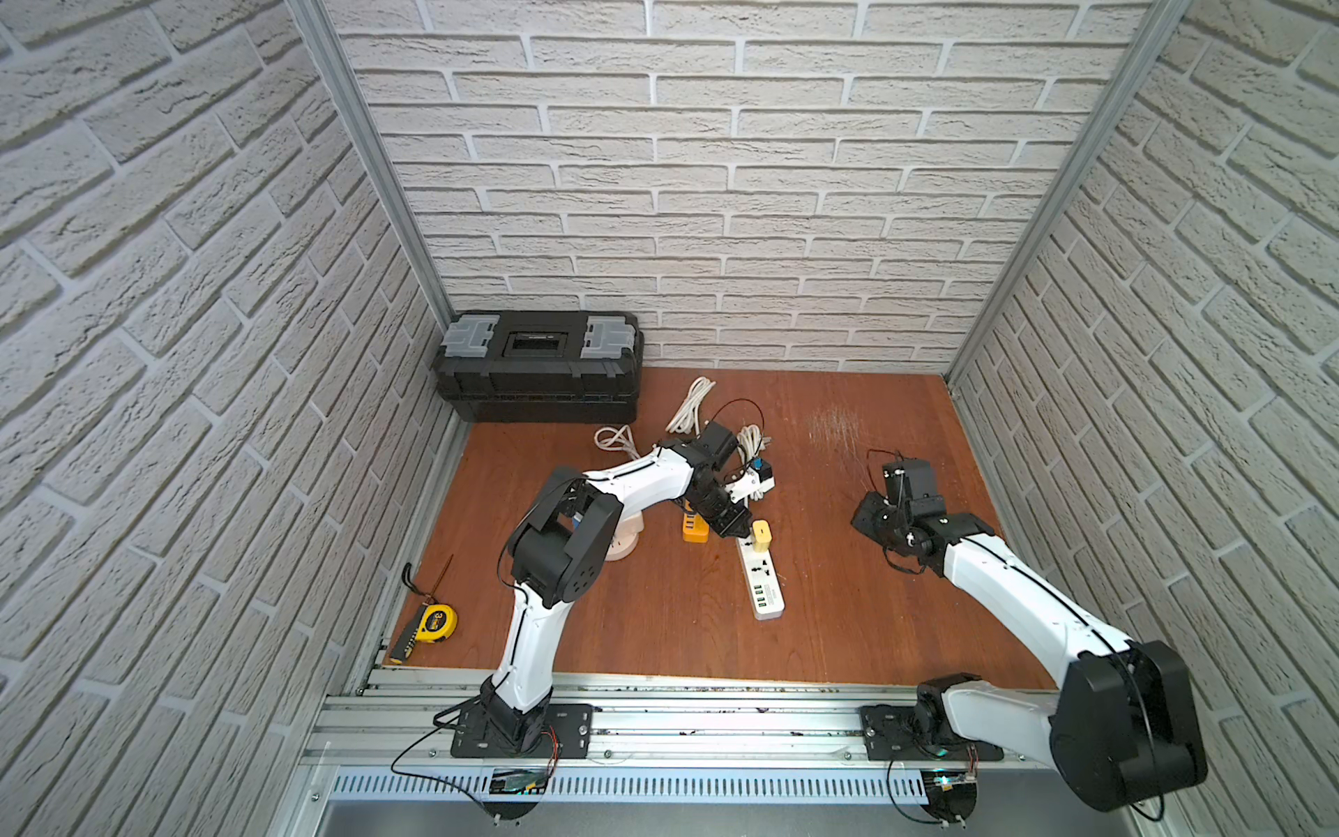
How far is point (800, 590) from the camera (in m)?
0.90
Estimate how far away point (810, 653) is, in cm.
83.5
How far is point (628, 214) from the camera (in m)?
0.96
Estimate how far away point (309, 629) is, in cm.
74.3
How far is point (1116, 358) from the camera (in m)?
0.80
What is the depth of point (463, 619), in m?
0.87
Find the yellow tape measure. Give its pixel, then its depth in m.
(432, 623), 0.835 m
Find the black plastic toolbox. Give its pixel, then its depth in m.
(489, 366), 1.005 m
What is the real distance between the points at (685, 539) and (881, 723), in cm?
42.3
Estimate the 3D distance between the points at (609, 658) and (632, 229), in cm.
77.9
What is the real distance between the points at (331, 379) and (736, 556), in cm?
72.6
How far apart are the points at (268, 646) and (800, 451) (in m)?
0.94
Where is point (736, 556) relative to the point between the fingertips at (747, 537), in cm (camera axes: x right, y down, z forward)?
-1.8, 3.7, 0.8
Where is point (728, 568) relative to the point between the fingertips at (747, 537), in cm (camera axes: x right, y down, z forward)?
-3.4, 5.9, 0.3
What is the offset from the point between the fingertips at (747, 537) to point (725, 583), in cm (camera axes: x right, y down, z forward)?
-4.1, 7.9, -1.9
